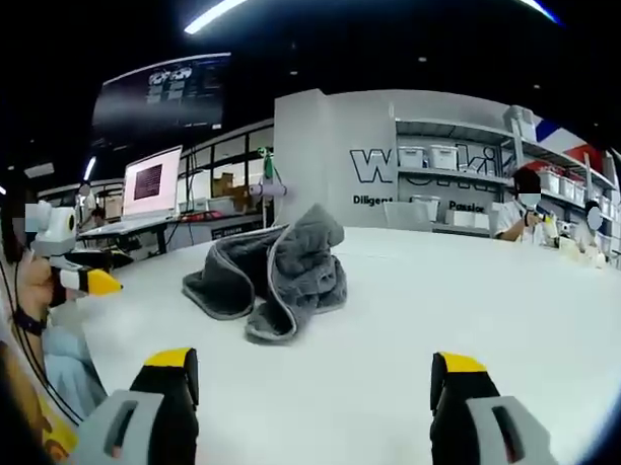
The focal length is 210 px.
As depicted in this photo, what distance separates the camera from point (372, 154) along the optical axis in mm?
2590

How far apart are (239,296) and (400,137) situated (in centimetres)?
276.9

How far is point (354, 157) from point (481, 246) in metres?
2.284

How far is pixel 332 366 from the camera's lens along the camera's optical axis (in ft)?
0.549

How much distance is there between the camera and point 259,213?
9.327 feet

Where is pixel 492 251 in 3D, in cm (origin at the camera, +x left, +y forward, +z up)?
(-65.7, 56.4, -5.3)

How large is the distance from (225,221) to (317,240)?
2.286m

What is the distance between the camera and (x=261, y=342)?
0.667ft

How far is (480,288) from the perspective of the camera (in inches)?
11.70

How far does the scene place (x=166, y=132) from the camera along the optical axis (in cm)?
56.9

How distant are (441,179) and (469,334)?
8.795ft

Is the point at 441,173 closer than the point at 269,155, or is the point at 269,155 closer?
the point at 441,173

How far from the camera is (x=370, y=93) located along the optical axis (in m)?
2.463

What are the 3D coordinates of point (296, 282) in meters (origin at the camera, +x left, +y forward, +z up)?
(0.017, 0.260, -0.062)

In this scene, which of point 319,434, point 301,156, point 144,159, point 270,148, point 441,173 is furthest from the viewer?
point 270,148

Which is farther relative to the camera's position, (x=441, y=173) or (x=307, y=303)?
(x=441, y=173)

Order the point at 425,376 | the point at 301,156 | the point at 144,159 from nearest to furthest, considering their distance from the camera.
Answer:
1. the point at 425,376
2. the point at 144,159
3. the point at 301,156

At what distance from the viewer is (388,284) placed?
0.360m

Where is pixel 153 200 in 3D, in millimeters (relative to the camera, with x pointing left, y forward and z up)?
(558, 609, 129)

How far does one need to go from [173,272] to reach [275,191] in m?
2.176

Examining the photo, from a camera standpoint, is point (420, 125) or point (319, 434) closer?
point (319, 434)

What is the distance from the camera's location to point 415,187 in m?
2.433

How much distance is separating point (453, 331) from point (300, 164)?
2855 millimetres
